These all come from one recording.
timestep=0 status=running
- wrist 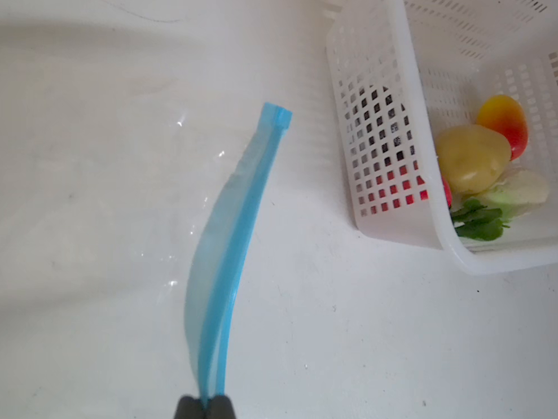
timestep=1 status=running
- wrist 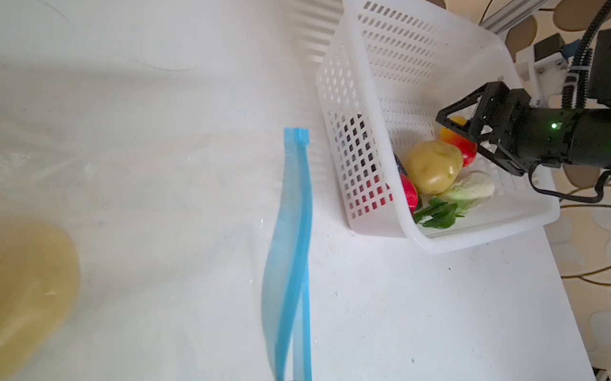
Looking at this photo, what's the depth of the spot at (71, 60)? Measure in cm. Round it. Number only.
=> 25
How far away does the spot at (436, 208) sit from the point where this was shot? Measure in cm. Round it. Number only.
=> 38
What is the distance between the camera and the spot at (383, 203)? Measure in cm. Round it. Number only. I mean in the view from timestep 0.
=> 33
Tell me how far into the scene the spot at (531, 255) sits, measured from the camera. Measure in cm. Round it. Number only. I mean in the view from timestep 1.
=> 63
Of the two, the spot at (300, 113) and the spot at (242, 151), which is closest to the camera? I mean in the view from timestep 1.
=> spot at (242, 151)
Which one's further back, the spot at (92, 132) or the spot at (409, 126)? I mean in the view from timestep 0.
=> spot at (409, 126)
